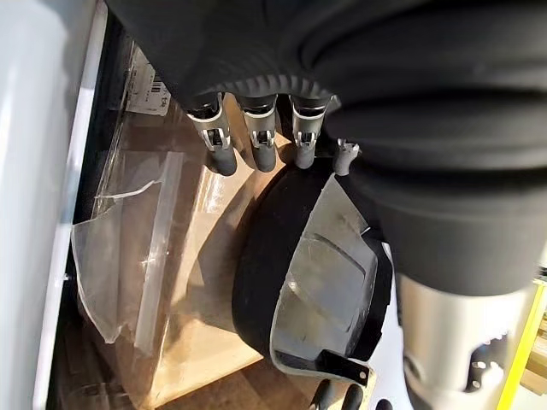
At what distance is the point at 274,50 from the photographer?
0.199 feet

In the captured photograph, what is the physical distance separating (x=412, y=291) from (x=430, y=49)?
51mm

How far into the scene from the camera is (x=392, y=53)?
0.04 m

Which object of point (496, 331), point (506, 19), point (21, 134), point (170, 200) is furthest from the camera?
point (170, 200)

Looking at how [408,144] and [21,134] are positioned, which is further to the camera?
[21,134]

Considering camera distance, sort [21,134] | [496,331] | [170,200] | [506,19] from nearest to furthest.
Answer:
[506,19] → [496,331] → [21,134] → [170,200]

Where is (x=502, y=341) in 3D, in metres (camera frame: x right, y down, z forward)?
(0.052, 0.029, 0.063)

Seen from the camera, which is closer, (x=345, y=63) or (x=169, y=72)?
(x=345, y=63)

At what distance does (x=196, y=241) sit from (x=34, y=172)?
0.264 feet

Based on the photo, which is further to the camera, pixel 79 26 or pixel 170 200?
pixel 170 200

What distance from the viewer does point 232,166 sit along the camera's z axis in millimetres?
159

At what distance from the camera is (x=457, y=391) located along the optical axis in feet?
0.23

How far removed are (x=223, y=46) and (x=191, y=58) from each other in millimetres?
12

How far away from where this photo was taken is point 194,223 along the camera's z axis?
0.16 meters

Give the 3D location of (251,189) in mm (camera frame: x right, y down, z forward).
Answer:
(-19, -21, 183)

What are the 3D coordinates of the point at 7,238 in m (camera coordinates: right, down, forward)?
(-0.115, 0.008, 0.113)

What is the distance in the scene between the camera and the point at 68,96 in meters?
0.13

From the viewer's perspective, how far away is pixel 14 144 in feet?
0.35

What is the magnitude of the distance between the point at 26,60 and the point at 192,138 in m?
0.08

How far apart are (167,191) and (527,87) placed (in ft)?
0.55

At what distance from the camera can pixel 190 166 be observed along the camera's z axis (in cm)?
16.1

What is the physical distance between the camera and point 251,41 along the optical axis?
60mm
